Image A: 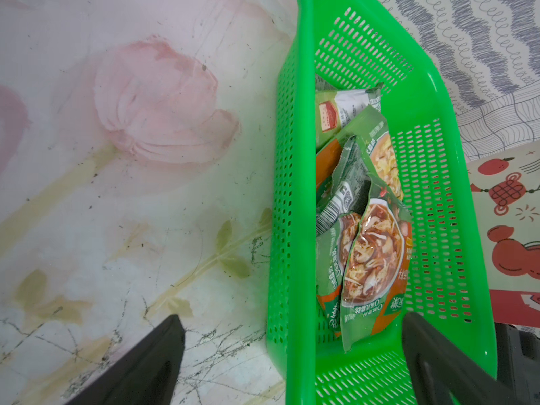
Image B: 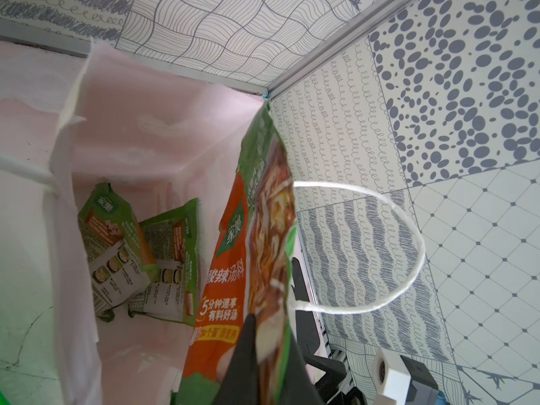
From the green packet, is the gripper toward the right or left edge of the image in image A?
left
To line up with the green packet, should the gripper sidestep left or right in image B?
left
